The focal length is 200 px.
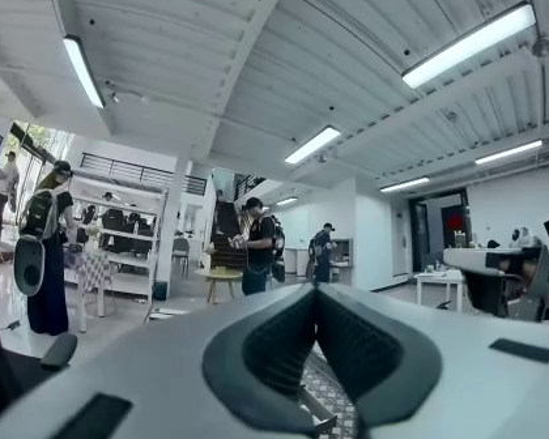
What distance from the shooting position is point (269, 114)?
2.54 m

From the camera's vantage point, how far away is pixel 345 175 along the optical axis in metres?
4.36

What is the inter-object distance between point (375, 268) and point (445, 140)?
317.0 centimetres

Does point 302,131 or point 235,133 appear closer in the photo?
point 302,131

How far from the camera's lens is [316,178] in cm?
466.5

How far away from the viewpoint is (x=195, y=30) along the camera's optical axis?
131.4 centimetres

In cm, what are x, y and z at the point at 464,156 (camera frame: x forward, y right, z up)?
(252.2, 355.7, 109.6)

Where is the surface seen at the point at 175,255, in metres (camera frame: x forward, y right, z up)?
(4.078, -2.058, -0.776)

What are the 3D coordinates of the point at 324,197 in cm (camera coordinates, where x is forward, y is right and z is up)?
(495.3, 129.3, 54.7)

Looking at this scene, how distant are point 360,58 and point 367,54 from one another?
0.09 m

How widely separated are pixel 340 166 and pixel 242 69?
2.83 meters

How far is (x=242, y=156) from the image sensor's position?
4.01 m

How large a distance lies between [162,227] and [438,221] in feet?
20.88

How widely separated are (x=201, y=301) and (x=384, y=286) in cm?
402.5

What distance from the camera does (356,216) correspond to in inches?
162.37

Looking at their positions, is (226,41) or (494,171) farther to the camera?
(494,171)

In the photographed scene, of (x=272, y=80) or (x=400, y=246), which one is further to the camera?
(x=400, y=246)

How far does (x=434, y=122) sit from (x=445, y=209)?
323.8 cm

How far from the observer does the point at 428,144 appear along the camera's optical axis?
2609mm

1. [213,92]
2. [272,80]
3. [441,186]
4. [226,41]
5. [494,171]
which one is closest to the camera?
[226,41]

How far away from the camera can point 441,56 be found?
82.2 centimetres

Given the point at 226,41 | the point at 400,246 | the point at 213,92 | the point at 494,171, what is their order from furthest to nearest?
the point at 400,246 > the point at 494,171 > the point at 213,92 > the point at 226,41

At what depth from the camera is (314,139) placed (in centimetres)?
229.9
